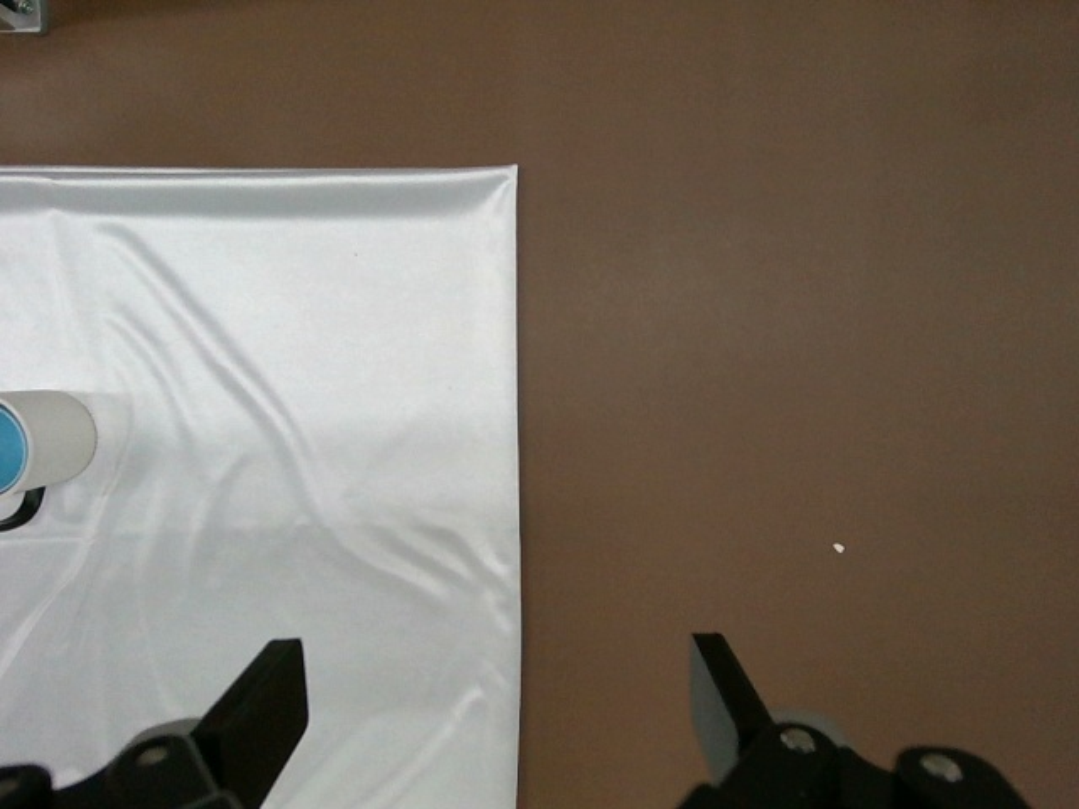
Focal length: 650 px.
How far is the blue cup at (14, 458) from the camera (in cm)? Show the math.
True size ≈ 5.7 cm
Opposite edges: (14, 415), (14, 486)
Apparent size = 486 − 415 = 71 px
Distance = focal length × true size ÷ apparent size = 650 × 5.7 ÷ 71 = 52.2 cm
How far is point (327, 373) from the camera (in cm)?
60.3
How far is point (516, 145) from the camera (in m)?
0.585
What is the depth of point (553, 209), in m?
0.589
